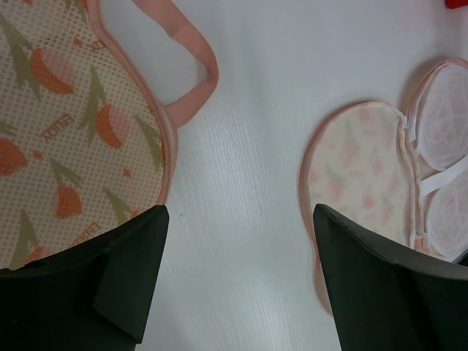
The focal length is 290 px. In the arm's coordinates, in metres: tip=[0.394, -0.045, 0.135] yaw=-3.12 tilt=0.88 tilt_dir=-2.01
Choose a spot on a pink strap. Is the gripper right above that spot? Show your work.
Pink strap: at (163, 11)
Spot straight below the gripper: (178, 185)
Gap right in the picture ~ -0.013 m
Gap up in the picture ~ 0.138 m
Picture right, in the arm's axes = (cos(yaw), sin(yaw)) = (cos(-3.12), sin(-3.12)) = (-1.000, -0.022)
Picture up, in the arm's axes = (-sin(yaw), cos(yaw)) = (0.022, -1.000)
Move = gap right * picture right + gap up * picture up = -0.013 * (-1.000, -0.022) + 0.138 * (0.022, -1.000) = (0.016, -0.138) m
New position = tip + move = (0.394, -0.045) + (0.016, -0.138) = (0.410, -0.183) m
Length of the move = sqrt(0.016**2 + (-0.138)**2) = 0.139 m
Lined up (within 0.02 m)? 0.139 >= 0.02, so no
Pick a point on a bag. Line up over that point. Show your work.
Bag: at (88, 138)
Spot straight below the gripper: (178, 185)
Gap right in the picture ~ -0.069 m
Gap up in the picture ~ 0.041 m
Picture right, in the arm's axes = (cos(yaw), sin(yaw)) = (cos(-3.12), sin(-3.12)) = (-1.000, -0.022)
Picture up, in the arm's axes = (-sin(yaw), cos(yaw)) = (0.022, -1.000)
Move = gap right * picture right + gap up * picture up = -0.069 * (-1.000, -0.022) + 0.041 * (0.022, -1.000) = (0.070, -0.039) m
New position = tip + move = (0.394, -0.045) + (0.070, -0.039) = (0.464, -0.084) m
Length of the move = sqrt(0.070**2 + (-0.039)**2) = 0.080 m
Lined up to begin with (within 0.02 m)? 0.080 >= 0.02, so no
